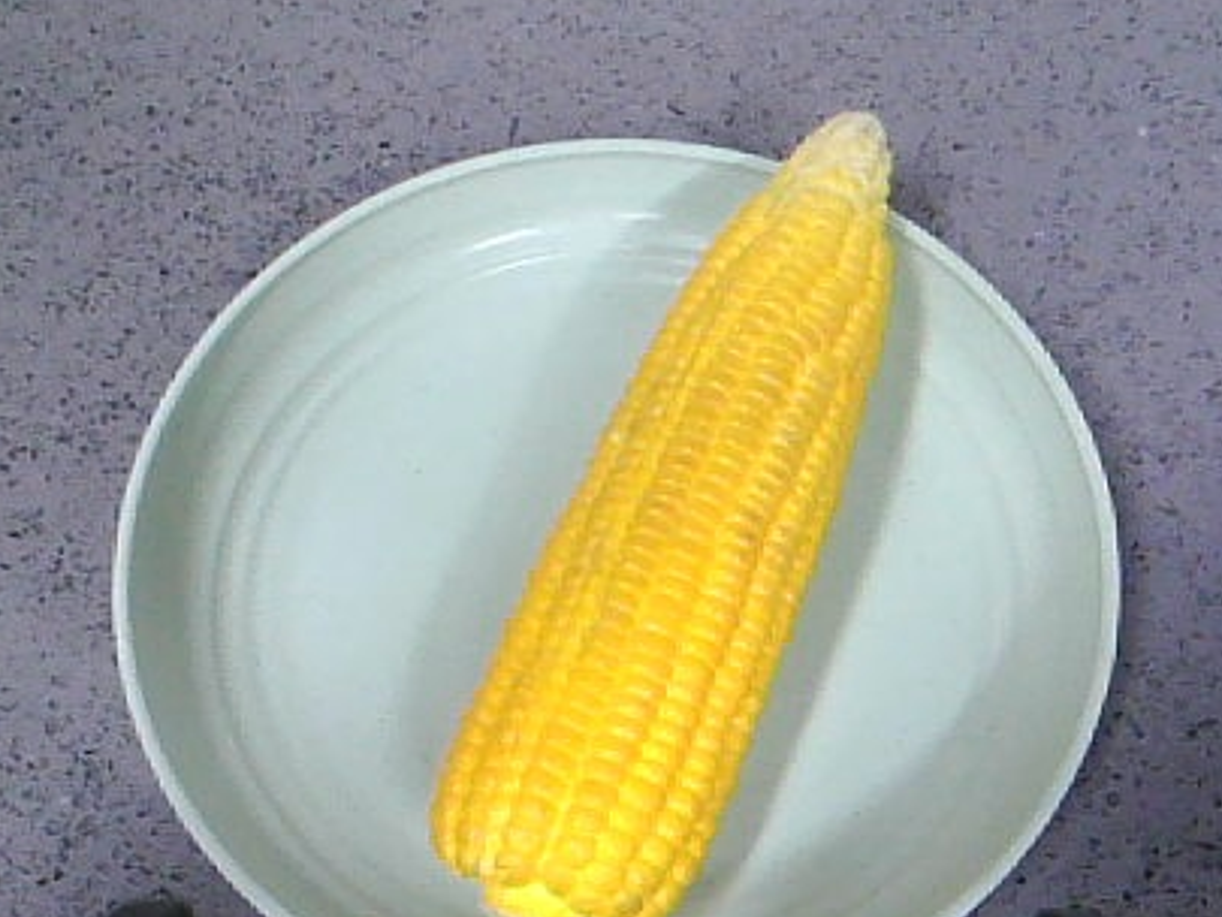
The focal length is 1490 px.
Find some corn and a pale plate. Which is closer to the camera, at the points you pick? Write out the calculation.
Corn: at (601, 743), depth ≈ 25.4 cm
Pale plate: at (366, 447), depth ≈ 32.3 cm
Depths: 25.4 < 32.3
Closer to the camera: corn
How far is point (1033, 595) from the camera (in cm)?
30.6
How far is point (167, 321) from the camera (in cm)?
34.7
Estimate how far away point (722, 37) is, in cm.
38.0
